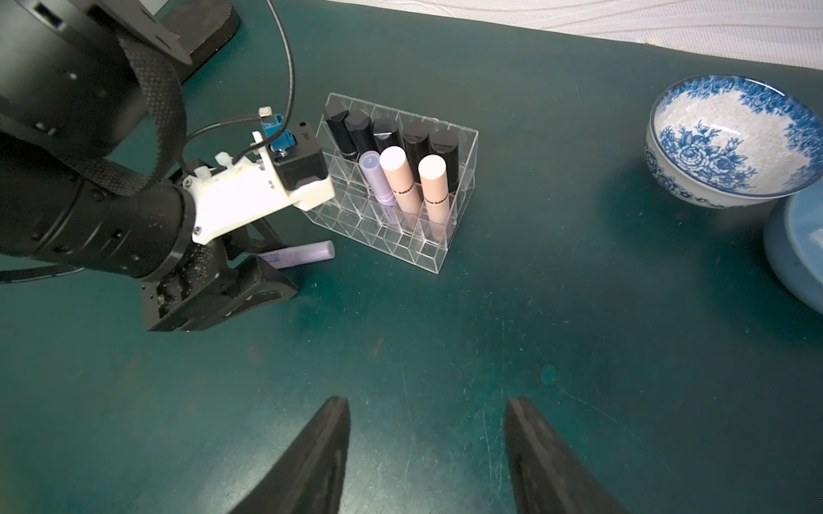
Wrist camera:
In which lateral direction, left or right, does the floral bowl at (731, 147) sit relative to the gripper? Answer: The floral bowl at (731, 147)? right.
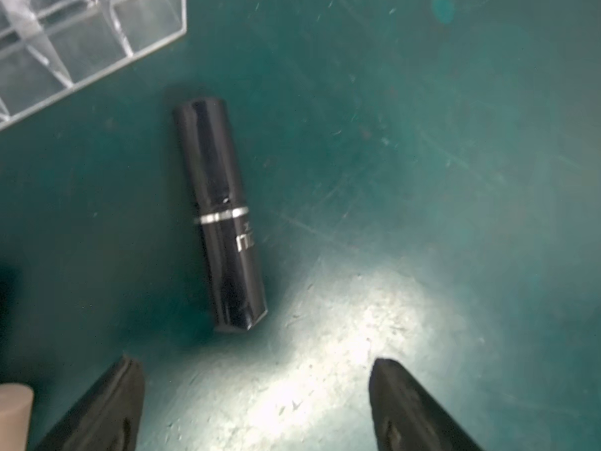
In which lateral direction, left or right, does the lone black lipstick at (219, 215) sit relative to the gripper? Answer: The lone black lipstick at (219, 215)? left.
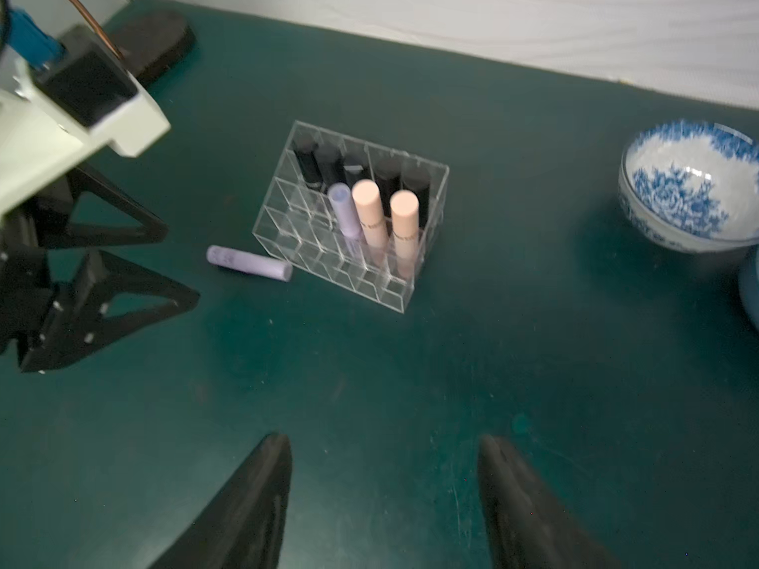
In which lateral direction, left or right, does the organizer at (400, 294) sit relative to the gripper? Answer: The organizer at (400, 294)? right.
